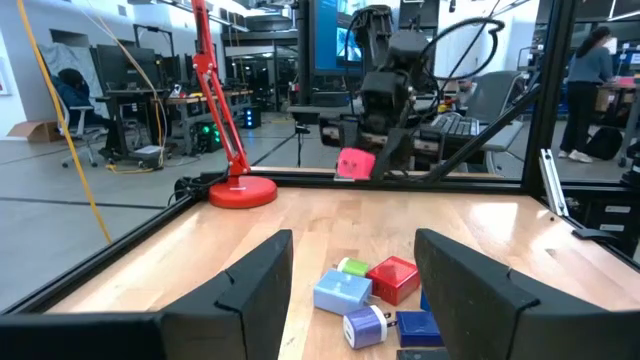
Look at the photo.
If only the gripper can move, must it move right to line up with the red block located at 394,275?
yes
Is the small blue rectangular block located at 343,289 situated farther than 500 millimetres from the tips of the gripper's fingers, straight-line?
no
